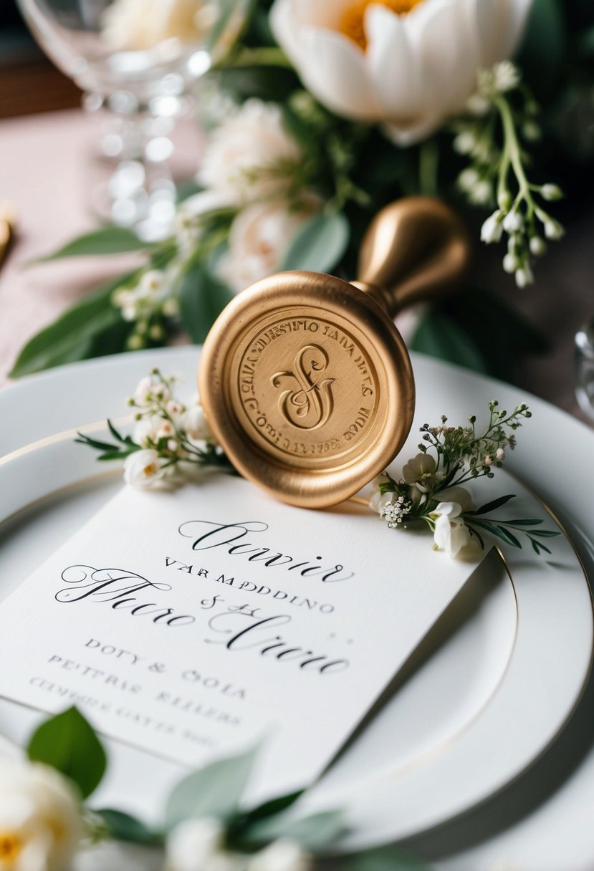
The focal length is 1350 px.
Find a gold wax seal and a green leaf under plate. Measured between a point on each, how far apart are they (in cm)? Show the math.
Gold wax seal: at (327, 362), depth ≈ 38.0 cm
Green leaf under plate: at (77, 333), depth ≈ 47.5 cm
Offset in the image plane ≈ 8.7 cm
Depth offset = 47.5 - 38.0 = 9.5 cm
Straight-line distance = √(offset in the image plane² + depth offset²) = √(8.7² + 9.5²) = 12.9 cm
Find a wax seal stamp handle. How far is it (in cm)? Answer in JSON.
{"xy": [413, 252], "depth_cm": 45.1}
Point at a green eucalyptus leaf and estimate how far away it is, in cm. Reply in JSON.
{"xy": [97, 244], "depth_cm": 51.2}
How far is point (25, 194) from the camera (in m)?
0.59
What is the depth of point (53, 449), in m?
0.40
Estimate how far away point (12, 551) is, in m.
0.38
